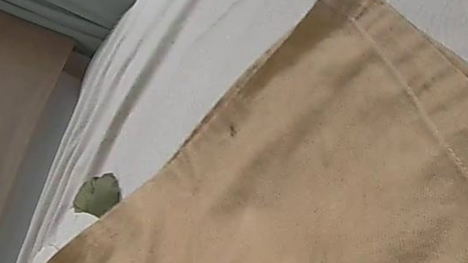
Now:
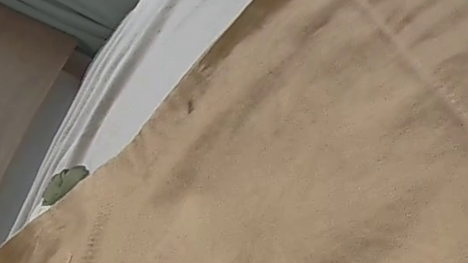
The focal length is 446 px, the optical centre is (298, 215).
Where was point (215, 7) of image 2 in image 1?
[234, 28]
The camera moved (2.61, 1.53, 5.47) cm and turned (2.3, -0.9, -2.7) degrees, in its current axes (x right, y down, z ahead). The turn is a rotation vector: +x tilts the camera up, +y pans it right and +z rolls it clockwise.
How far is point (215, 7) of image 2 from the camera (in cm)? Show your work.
In image 1: (234, 28)
Lens distortion: too large to triangulate
Estimated depth ≈ 37.3 cm
